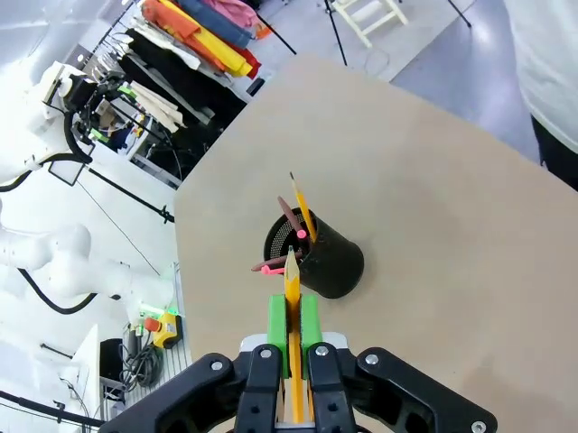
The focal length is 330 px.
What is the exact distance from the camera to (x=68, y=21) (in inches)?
130.03

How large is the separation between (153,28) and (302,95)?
1373 mm

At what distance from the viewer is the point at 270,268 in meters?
0.351

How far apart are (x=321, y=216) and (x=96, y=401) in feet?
3.502

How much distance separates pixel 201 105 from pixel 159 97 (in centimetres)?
27.0

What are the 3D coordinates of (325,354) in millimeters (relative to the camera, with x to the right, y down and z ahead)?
(12, 44, 104)

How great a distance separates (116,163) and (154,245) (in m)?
0.696

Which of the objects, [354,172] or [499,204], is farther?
[354,172]

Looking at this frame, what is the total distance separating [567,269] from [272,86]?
0.843 metres

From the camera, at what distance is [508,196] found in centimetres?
30.6

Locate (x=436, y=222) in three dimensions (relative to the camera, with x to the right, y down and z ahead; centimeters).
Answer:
(17.3, -0.3, 36.1)

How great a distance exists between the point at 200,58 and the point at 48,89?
140.0cm

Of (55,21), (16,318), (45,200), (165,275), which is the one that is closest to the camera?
(165,275)

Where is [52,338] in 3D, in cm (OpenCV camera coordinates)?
(-240.5, 115.5, 256.1)

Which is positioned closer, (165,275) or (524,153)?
(165,275)

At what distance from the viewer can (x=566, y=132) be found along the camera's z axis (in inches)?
12.89

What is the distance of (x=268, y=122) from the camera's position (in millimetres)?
776

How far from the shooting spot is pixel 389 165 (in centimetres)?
45.1

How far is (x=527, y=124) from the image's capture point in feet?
3.954

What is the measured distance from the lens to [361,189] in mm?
467

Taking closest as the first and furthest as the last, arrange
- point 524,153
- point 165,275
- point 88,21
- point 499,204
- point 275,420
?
point 275,420
point 499,204
point 165,275
point 524,153
point 88,21

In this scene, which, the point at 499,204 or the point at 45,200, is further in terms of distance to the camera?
the point at 45,200

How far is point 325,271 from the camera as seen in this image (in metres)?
0.361
